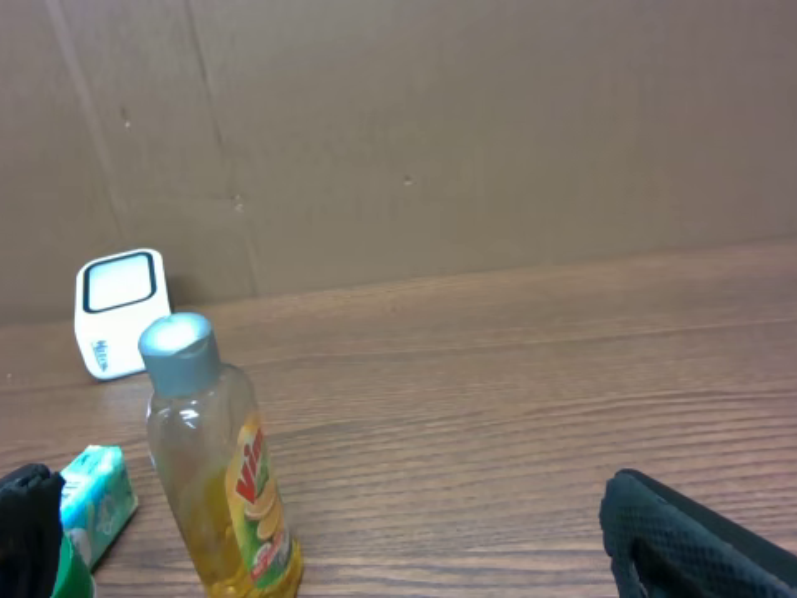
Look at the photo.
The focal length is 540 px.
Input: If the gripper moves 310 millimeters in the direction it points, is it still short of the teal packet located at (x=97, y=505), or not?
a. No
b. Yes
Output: a
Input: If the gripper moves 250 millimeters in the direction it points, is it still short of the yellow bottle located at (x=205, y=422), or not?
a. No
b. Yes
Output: a
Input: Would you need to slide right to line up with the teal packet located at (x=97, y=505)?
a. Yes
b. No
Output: b
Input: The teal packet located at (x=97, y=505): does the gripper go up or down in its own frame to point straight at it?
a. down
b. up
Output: a
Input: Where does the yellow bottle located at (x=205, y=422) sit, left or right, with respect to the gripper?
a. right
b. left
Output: b
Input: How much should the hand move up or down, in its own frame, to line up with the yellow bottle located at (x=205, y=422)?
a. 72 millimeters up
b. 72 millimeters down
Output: b
